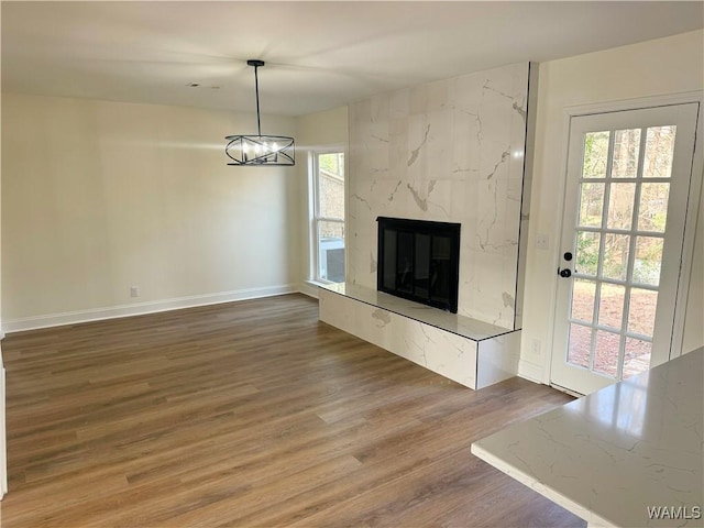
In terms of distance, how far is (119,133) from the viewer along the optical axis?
5.30m

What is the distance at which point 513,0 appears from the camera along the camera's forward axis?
2238 mm

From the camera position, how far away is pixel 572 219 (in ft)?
11.2

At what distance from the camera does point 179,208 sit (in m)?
5.79

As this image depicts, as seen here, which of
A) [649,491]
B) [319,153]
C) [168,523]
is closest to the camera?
[649,491]

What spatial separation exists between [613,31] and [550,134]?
0.87 metres

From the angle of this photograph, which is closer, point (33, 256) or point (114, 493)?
point (114, 493)

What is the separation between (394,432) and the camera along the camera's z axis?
3000 millimetres

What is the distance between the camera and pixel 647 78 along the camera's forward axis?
2.92 meters

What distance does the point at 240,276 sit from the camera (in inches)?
252

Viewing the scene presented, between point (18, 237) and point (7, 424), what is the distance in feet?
8.43

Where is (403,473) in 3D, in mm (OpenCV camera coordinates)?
(284, 1164, 2574)

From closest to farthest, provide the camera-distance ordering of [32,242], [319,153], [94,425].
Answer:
[94,425] → [32,242] → [319,153]

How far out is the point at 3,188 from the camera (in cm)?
475

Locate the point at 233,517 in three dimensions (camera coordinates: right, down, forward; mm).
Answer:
(-569, 1220, 2230)

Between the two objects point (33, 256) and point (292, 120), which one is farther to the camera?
point (292, 120)

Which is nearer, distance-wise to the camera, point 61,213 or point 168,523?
point 168,523

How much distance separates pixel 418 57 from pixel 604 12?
1278 mm

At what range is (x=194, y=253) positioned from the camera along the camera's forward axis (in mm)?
5977

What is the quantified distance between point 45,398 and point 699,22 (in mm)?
4872

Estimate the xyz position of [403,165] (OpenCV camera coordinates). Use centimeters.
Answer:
(52, -101, 473)

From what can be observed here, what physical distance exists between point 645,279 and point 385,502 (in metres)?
2.18

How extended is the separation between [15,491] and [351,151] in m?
4.31
